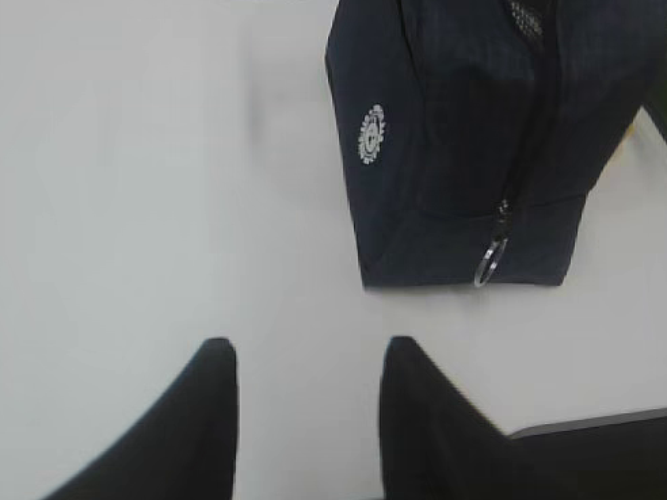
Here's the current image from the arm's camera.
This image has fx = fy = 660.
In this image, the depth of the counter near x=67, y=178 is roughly 18 inches.
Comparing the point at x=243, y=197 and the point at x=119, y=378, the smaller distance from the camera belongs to the point at x=119, y=378.
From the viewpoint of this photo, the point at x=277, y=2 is 22 inches away.
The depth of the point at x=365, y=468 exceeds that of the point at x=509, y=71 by 3 inches.
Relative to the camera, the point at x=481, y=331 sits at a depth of 16 inches.
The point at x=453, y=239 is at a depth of 14 inches.
